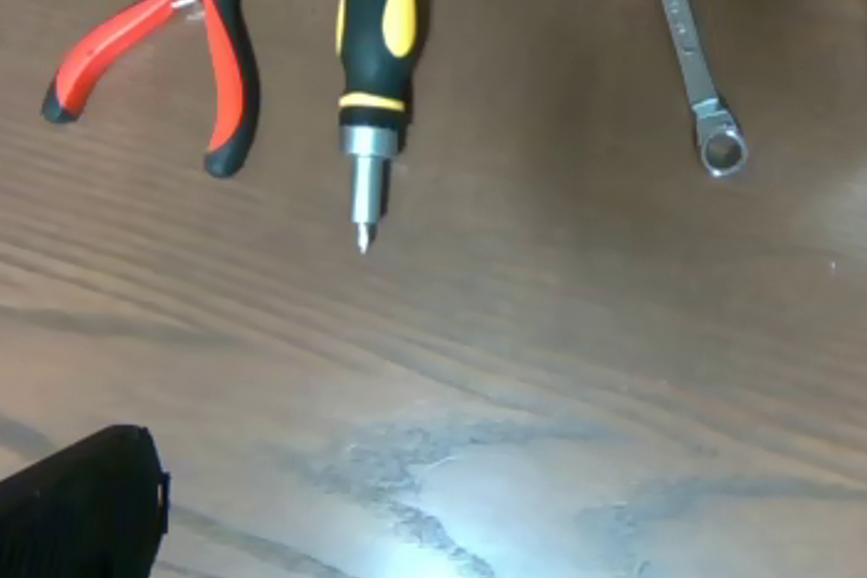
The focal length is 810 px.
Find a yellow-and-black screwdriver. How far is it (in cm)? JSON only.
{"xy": [376, 35], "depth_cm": 30.0}
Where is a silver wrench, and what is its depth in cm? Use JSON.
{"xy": [722, 144], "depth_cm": 31.6}
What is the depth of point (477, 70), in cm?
32.4
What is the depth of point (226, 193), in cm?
31.9
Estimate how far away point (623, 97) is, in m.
0.32
